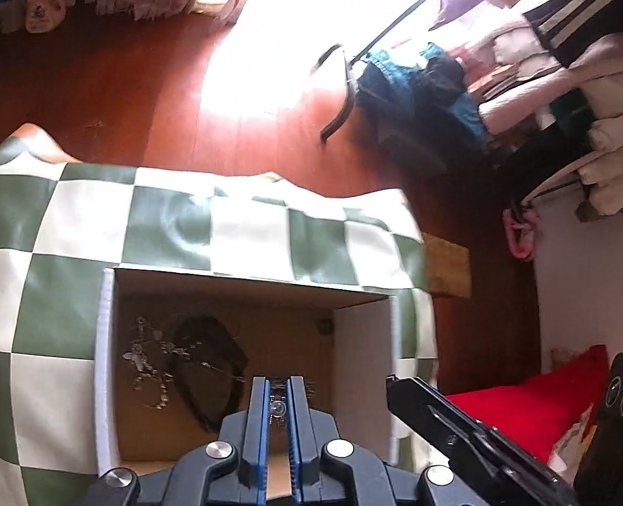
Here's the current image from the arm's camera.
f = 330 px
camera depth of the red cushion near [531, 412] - 0.56 m.
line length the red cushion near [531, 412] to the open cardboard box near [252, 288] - 0.75 m.
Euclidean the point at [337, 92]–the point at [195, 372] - 1.21 m.
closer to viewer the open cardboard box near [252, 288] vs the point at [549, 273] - The open cardboard box near [252, 288].
